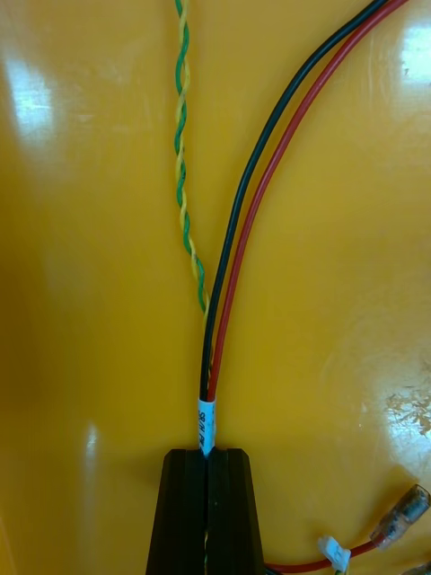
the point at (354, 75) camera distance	74 mm.
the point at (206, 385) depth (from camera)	91 mm.
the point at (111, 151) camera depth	78 mm.
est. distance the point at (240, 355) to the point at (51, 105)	72 mm.
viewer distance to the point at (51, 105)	75 mm.
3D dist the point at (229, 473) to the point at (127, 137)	85 mm.
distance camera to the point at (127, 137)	77 mm.
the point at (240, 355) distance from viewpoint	91 mm.
